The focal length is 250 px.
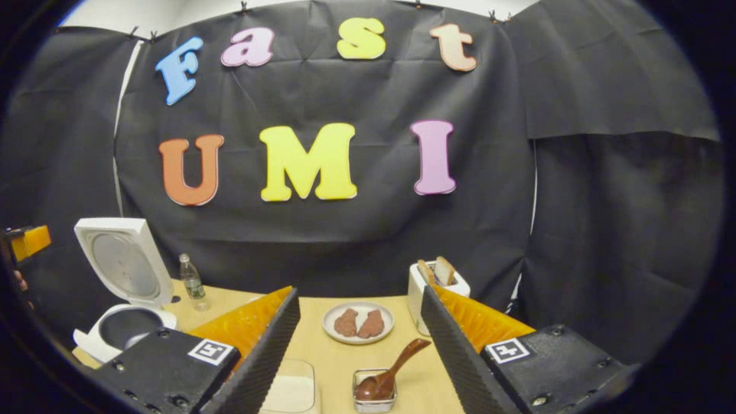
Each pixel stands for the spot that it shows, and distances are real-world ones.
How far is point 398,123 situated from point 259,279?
87.2 cm

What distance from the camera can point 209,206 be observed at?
0.809 metres

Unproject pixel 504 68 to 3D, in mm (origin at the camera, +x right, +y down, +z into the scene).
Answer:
(672, -735, 864)

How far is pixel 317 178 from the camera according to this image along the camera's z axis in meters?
0.863

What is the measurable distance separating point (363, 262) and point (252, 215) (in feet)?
1.509

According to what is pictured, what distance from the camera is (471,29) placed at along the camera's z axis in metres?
0.842

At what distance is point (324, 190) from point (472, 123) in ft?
2.153

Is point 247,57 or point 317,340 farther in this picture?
point 247,57

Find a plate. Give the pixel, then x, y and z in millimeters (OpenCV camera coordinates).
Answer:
(358, 321), at (-23, 372, 633)

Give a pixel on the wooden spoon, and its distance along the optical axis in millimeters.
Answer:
(392, 373), 331 millimeters

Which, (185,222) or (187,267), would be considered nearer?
(187,267)

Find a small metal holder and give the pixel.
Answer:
(374,405)

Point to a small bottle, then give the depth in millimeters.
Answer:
[193, 281], 580 millimeters

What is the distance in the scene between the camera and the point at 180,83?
26.30 inches

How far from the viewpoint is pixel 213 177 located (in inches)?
31.47

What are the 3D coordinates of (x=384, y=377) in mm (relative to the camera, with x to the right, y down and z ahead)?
(34, 338, 329)

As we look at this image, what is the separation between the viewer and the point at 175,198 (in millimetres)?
764

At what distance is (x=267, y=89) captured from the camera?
0.793 m

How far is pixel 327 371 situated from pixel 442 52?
4.384 ft

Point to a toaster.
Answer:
(417, 298)

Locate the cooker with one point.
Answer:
[124,328]

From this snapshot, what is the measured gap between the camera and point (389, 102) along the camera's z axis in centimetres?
85.7
